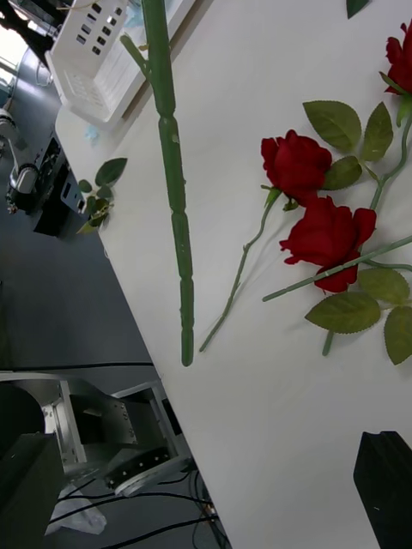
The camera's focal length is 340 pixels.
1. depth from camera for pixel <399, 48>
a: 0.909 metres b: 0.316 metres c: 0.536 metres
b
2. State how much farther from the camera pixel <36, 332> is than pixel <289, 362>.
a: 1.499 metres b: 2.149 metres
b
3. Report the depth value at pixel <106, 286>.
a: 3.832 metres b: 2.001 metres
b
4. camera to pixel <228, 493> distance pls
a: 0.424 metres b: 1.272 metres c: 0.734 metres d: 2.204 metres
a
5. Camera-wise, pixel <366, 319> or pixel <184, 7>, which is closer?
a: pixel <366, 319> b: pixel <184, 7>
a
